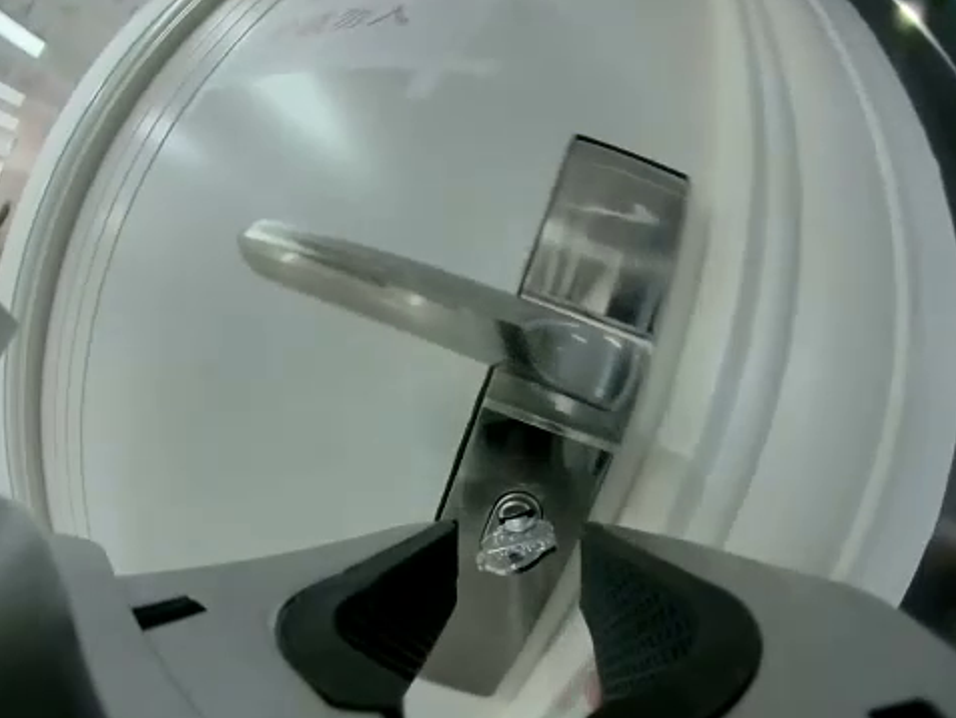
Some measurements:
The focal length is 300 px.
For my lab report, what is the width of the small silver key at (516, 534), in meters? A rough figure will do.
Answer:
0.04 meters
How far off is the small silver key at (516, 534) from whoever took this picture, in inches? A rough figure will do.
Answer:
5 inches
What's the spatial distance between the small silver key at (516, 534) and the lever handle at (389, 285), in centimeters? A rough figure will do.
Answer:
11 centimeters
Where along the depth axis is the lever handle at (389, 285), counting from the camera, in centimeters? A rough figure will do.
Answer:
8 centimeters
